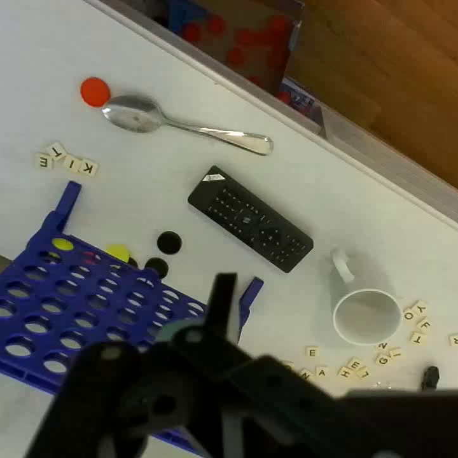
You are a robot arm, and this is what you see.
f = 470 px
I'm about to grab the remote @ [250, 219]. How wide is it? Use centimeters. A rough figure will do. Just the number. 6
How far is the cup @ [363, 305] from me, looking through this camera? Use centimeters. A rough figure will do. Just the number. 59
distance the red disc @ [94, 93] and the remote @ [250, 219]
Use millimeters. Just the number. 231
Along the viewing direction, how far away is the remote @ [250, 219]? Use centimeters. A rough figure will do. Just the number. 57
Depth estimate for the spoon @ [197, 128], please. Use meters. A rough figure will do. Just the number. 0.54
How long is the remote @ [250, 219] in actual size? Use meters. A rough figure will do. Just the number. 0.16
